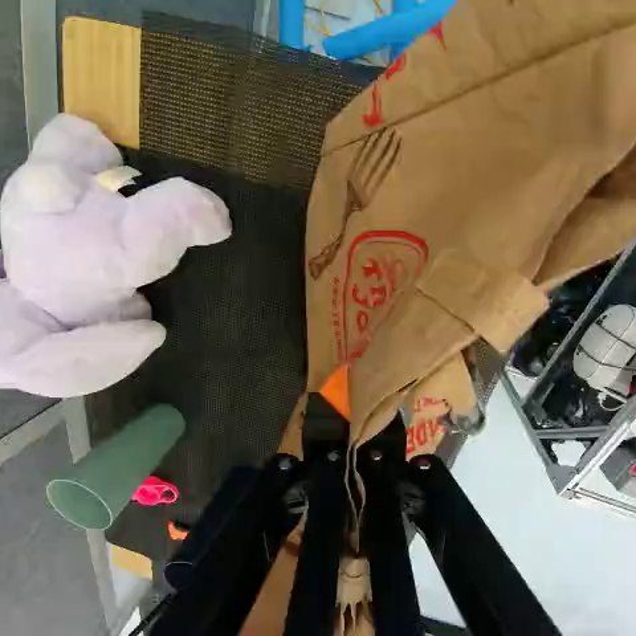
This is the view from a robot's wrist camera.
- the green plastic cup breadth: 0.075 m.
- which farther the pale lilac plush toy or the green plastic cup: The green plastic cup.
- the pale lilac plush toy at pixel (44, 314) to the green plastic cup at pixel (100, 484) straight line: 0.212 m.
